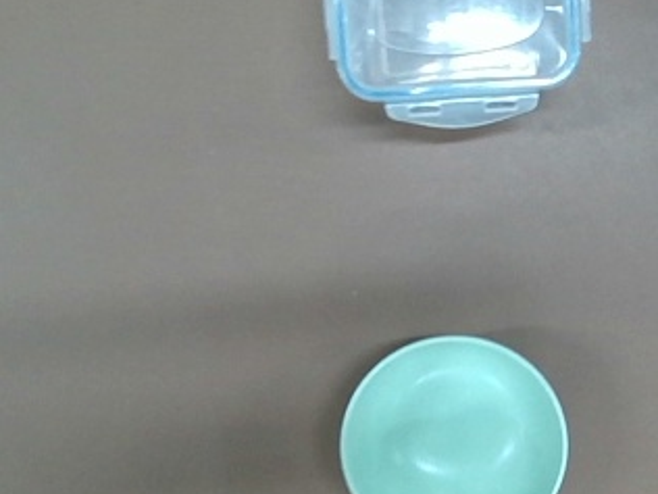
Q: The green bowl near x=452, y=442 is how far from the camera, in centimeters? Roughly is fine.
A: 51
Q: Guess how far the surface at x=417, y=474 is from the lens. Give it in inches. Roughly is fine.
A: 20
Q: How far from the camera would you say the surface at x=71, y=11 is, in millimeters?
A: 535
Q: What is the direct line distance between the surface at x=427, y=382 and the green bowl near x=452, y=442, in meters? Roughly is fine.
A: 0.04
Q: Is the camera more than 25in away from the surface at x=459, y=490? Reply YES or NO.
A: NO
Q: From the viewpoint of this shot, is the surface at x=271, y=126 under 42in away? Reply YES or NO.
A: YES
